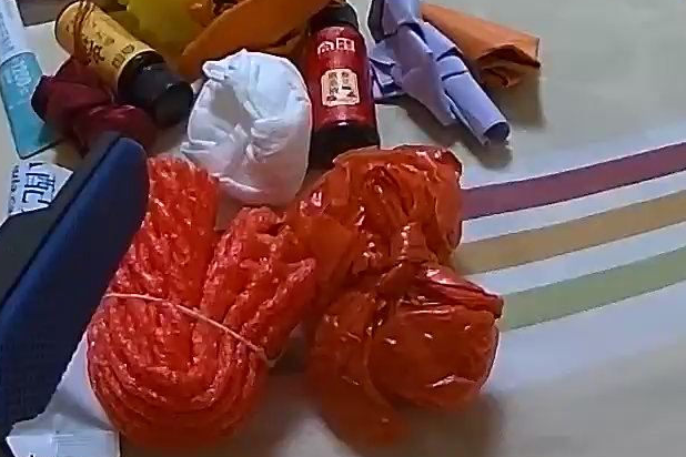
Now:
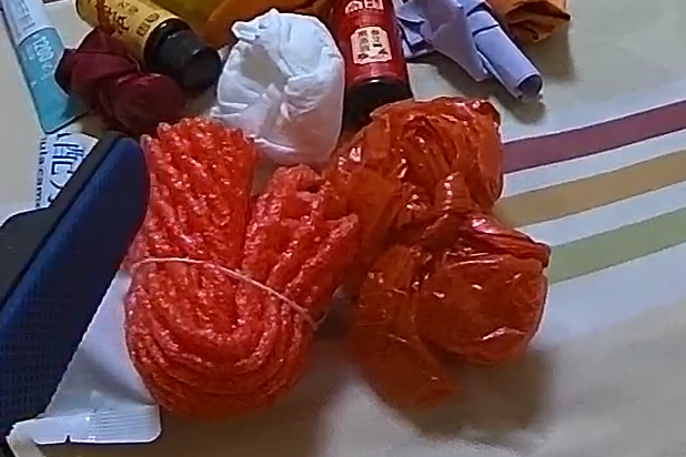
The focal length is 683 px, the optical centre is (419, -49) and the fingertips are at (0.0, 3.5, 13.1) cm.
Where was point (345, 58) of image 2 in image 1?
[313, 100]
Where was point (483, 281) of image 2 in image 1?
[434, 330]
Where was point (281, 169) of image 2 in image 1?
[245, 209]
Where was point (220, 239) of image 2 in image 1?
[179, 278]
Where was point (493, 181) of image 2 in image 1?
[450, 230]
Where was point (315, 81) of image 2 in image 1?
[281, 124]
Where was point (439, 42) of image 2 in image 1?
[408, 85]
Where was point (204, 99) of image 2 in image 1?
[175, 133]
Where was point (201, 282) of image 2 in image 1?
[159, 320]
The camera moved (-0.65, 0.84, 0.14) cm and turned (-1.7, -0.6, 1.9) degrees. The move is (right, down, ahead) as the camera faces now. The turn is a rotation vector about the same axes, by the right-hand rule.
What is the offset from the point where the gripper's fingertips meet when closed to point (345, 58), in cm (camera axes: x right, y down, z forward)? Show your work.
In image 1: (313, 100)
Lens distortion: too large to triangulate
Depth by eye ≈ 22.1 cm
Right of the camera = (x - centre x) * depth / focal length = (345 - 419) * 22.1 / 683 = -2.4 cm
Down from the camera = (y - centre y) * depth / focal length = (58 - (-49)) * 22.1 / 683 = 3.5 cm
From the fingertips = (right, down, depth) - fingertips = (-2.4, 3.5, 22.1) - (0.0, 3.5, 13.1) = (-2.4, 0.0, 9.0) cm
Is that point where the fingertips would close? no
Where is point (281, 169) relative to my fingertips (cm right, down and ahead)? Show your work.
In image 1: (245, 209)
Lens distortion: too large to triangulate
Depth by eye ≈ 16.8 cm
Right of the camera ≈ -3.6 cm
Down from the camera ≈ 5.7 cm
From the fingertips = (right, down, depth) - fingertips = (-3.6, 5.7, 16.8) - (0.0, 3.5, 13.1) = (-3.6, 2.2, 3.7) cm
Is that point where the fingertips would close? no
